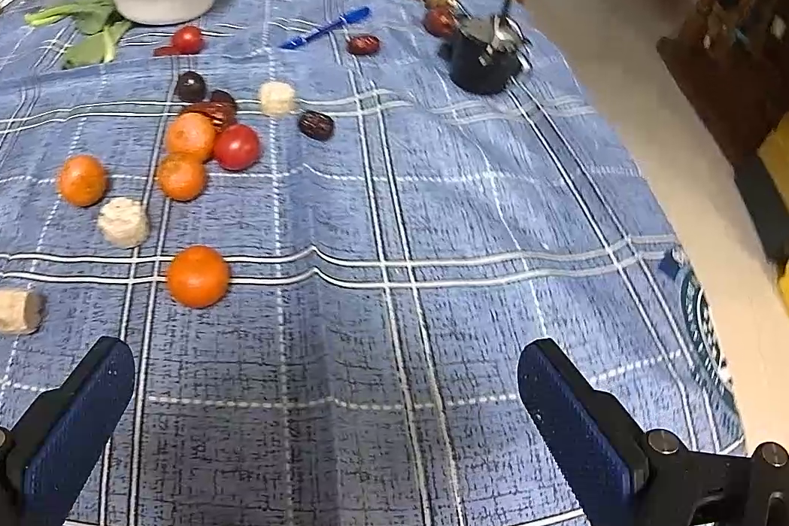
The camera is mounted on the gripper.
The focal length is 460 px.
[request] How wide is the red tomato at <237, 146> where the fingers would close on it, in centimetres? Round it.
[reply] Just about 3 cm.
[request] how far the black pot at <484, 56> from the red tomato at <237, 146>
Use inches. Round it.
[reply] Roughly 8 in.
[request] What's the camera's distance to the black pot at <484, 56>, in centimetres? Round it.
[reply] Depth: 34 cm.
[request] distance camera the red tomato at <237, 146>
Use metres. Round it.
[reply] 0.30 m or so.
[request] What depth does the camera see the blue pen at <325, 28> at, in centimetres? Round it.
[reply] I'd say 45 cm.
